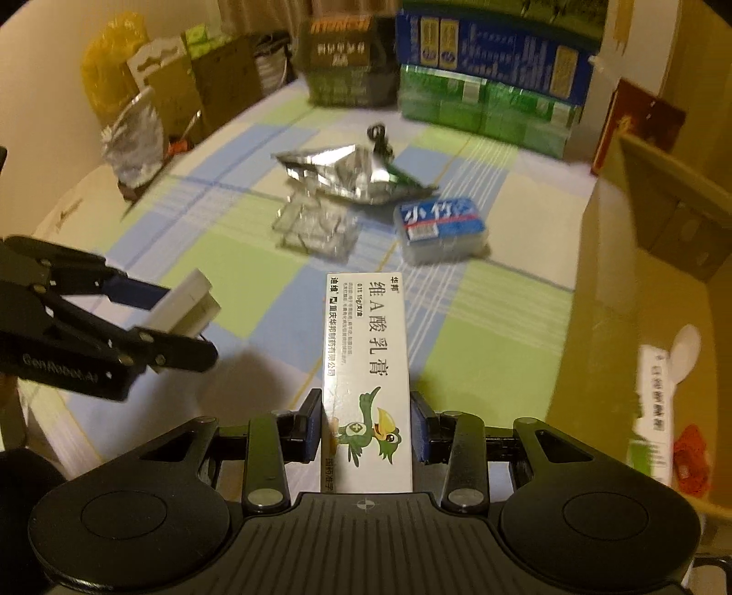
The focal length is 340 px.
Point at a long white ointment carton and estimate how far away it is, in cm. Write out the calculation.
Position in the image: (366, 366)
Endpoints: (322, 383), (409, 383)
Apparent size = 409 - 322 = 87 px
Real size ≈ 3.5 cm
Distance = focal length × real size / apparent size = 340 × 3.5 / 87 = 13.7 cm
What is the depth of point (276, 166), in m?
0.433
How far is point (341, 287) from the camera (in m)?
0.154
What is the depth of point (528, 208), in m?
0.356
